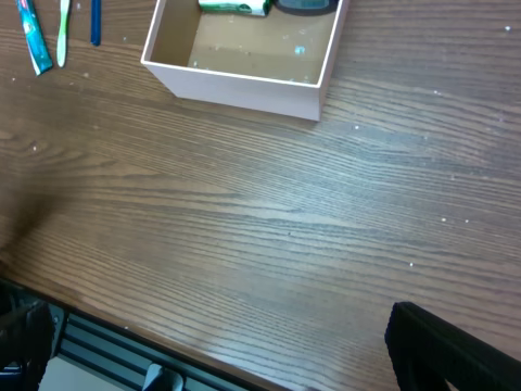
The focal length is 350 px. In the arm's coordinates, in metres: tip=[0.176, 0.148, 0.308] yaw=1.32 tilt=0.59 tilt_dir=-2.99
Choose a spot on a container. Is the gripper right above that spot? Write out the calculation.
Container: at (234, 60)
Spot straight below the gripper: (286, 252)
Gap right in the picture ≈ -0.061 m
Gap up in the picture ≈ 0.240 m
Picture right, in the arm's axes = (cos(yaw), sin(yaw)) = (cos(1.32), sin(1.32)) = (0.248, 0.969)
Picture up, in the arm's axes = (-sin(yaw), cos(yaw)) = (-0.969, 0.248)
Move = gap right * picture right + gap up * picture up = -0.061 * (0.248, 0.969) + 0.240 * (-0.969, 0.248) = (-0.248, 0.000) m
Target = tip + move = (0.176, 0.148) + (-0.248, 0.000) = (-0.072, 0.148) m
Length of the move = sqrt((-0.248)^2 + 0.000^2) = 0.248 m
Lined up (within 0.02 m)? 0.248 >= 0.02, so no
